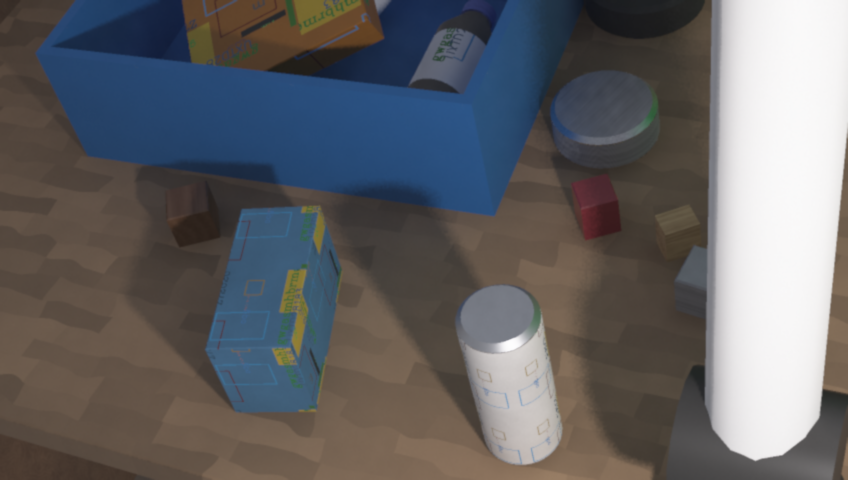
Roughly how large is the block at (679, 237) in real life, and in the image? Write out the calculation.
True span ≈ 3.6 cm
Opposite edges: (670, 210), (685, 255)
Apparent span = √((685 - 670)² + (255 - 210)²) = 47 px
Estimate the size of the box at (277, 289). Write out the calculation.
True span ≈ 15.1 cm
Opposite edges: (255, 411), (293, 207)
Apparent span = √((293 - 255)² + (411 - 207)²) = 208 px
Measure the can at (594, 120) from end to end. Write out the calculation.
True span ≈ 8.2 cm
Opposite edges: (552, 125), (658, 113)
Apparent span = √((658 - 552)² + (125 - 113)²) = 107 px
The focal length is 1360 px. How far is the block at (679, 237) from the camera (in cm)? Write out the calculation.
Distance = focal length · true span / apparent span = 1360 · 3.6 / 47 = 104.2 cm
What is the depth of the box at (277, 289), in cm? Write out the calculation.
Distance = focal length · true span / apparent span = 1360 · 15.1 / 208 = 98.7 cm
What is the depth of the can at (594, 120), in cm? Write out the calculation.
Distance = focal length · true span / apparent span = 1360 · 8.2 / 107 = 104.2 cm
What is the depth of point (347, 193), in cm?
110.9
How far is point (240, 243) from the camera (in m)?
0.99
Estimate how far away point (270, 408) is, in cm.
97.3
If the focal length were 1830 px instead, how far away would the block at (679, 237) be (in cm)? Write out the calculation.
Distance = focal length · true span / apparent span = 1830 · 3.6 / 47 = 140.2 cm
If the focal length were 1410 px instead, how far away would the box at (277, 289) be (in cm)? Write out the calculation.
Distance = focal length · true span / apparent span = 1410 · 15.1 / 208 = 102.4 cm
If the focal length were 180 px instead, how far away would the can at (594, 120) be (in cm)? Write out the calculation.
Distance = focal length · true span / apparent span = 180 · 8.2 / 107 = 13.8 cm
